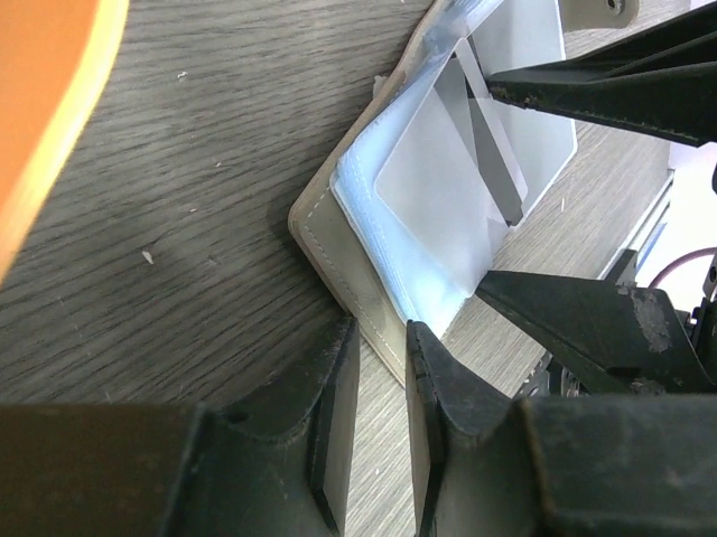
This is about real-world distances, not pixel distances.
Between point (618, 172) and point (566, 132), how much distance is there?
0.20m

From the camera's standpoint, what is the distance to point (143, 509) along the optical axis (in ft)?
0.10

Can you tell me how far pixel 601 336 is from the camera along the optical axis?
0.17m

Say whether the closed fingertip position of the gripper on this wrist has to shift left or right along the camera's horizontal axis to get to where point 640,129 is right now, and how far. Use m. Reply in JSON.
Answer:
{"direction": "right", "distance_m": 0.065}

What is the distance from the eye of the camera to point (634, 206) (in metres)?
0.45

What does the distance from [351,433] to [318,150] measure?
0.07 meters

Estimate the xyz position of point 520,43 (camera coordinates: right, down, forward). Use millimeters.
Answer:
(58, -81, 170)

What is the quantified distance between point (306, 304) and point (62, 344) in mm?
61

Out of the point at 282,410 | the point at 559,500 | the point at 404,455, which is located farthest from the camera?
the point at 404,455

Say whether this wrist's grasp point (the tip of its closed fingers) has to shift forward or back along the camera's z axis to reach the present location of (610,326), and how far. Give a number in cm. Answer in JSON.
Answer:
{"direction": "forward", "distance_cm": 2.3}

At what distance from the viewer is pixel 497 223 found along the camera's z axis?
0.639 feet

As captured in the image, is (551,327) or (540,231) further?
(540,231)

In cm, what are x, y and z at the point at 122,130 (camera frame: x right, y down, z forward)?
(-4.3, -2.6, 9.2)

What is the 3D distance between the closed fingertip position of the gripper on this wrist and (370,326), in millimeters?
9

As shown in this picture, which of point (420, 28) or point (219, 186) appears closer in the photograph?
point (219, 186)

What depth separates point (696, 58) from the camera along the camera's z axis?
0.12 m

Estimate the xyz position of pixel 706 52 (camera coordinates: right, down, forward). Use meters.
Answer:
(0.093, -0.058, 0.123)

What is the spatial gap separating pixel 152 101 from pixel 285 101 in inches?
1.30

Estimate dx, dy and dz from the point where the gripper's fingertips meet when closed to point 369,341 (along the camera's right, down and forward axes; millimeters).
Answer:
(-3, 5, 11)

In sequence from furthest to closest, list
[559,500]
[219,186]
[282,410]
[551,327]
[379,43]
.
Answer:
[551,327] → [379,43] → [219,186] → [282,410] → [559,500]

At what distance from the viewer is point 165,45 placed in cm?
9.5

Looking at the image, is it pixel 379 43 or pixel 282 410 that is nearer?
pixel 282 410

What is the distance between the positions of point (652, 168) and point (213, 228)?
19.73 inches

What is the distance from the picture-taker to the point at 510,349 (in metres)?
0.26

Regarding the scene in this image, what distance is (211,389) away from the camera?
118 millimetres

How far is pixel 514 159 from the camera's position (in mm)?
189

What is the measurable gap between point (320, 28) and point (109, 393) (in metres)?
0.10
